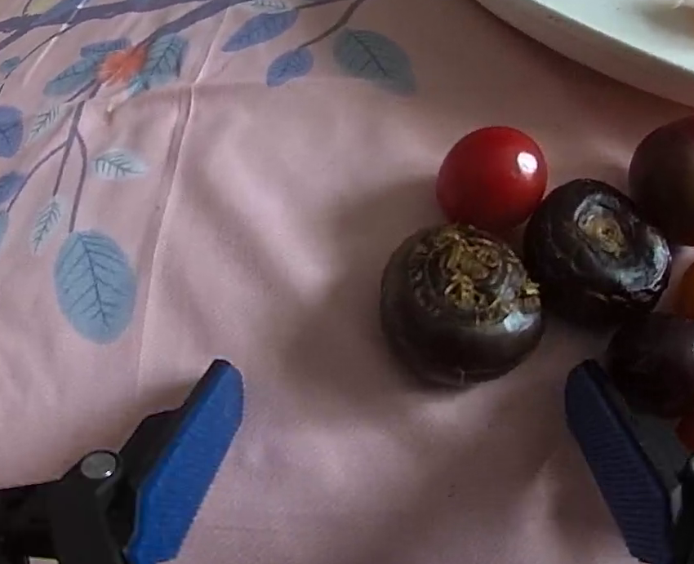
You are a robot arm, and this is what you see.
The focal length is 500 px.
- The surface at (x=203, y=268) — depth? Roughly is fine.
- 0.14 m
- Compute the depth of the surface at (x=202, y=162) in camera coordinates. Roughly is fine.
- 0.16 m
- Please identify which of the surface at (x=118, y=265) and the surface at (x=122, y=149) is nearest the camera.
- the surface at (x=118, y=265)
